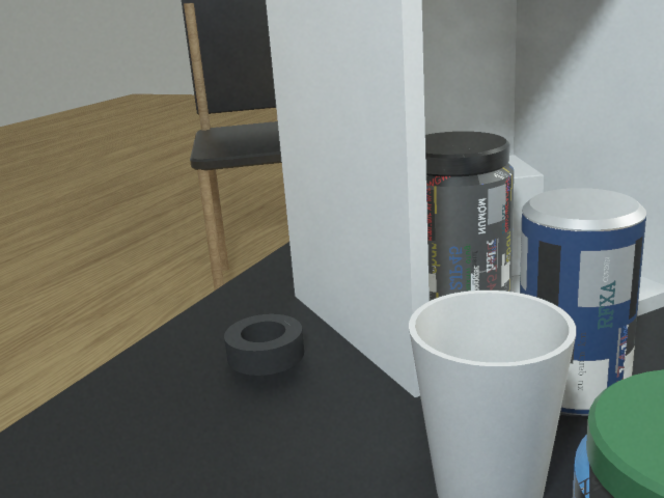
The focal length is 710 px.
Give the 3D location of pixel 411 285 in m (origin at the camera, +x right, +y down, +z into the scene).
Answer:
(0.047, 0.022, 0.419)

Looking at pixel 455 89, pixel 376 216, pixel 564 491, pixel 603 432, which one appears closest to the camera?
pixel 603 432

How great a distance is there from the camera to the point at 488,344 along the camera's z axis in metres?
0.369

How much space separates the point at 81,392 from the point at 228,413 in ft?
0.364

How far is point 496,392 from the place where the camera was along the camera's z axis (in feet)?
0.991

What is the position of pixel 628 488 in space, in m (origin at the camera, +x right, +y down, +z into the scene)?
(0.087, 0.070, 0.209)

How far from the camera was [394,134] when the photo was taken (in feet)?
1.305

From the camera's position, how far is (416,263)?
41.6 cm

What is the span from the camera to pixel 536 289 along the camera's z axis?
40.0 cm

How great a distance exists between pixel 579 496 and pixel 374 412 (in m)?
0.211

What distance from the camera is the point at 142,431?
43.4 cm

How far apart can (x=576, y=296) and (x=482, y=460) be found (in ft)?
0.375

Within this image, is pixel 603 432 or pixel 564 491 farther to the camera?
pixel 564 491

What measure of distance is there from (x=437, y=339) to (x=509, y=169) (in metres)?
0.168

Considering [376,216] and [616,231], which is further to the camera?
[376,216]

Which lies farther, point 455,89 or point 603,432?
point 455,89

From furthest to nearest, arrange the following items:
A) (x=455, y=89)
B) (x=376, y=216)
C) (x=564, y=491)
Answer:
(x=455, y=89)
(x=376, y=216)
(x=564, y=491)

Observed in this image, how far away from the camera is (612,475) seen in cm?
21.4

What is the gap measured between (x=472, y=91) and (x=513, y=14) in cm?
7.5

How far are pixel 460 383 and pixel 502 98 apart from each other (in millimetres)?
399

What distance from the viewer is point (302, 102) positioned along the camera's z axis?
50.0 cm

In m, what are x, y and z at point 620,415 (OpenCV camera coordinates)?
(0.094, 0.054, 0.232)

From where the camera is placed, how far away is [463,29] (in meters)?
0.600
